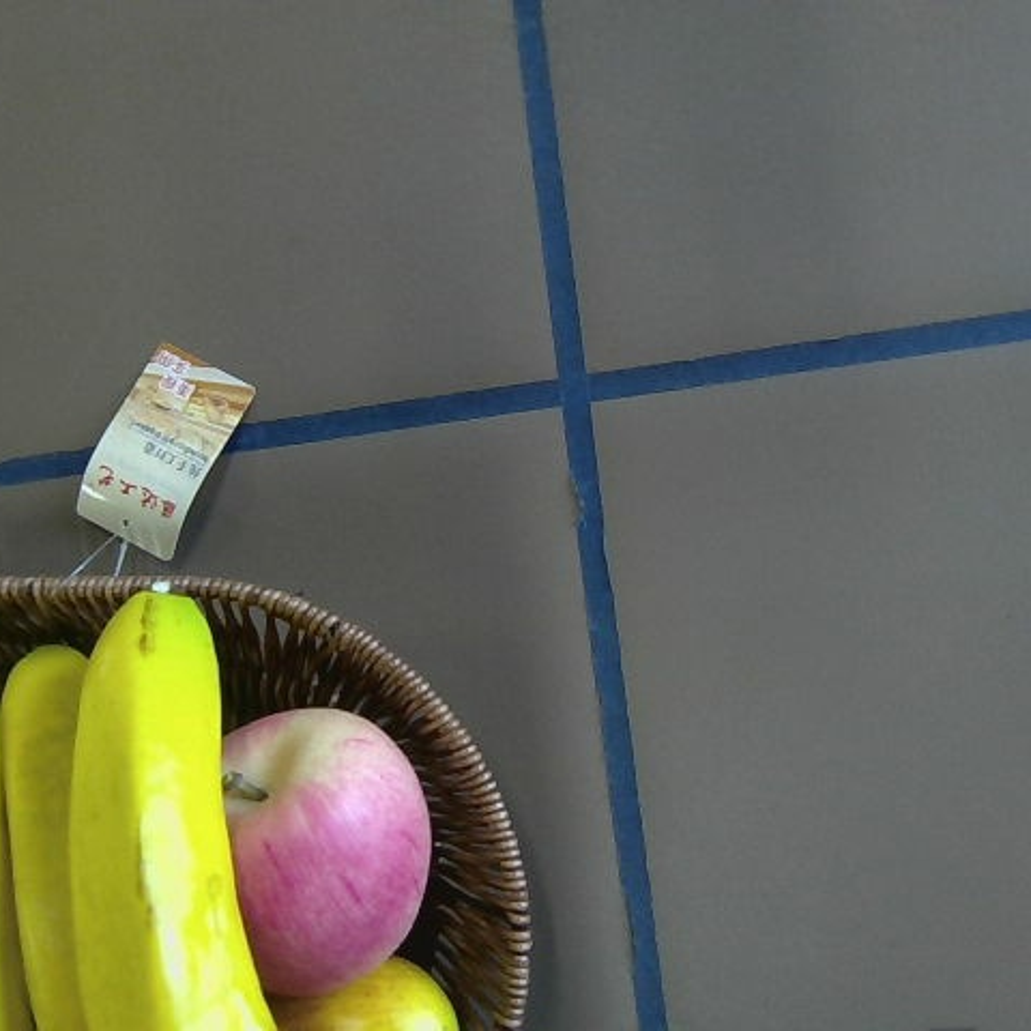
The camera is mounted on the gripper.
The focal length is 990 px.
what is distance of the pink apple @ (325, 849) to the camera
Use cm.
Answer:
27.7
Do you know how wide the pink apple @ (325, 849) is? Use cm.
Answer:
5.8
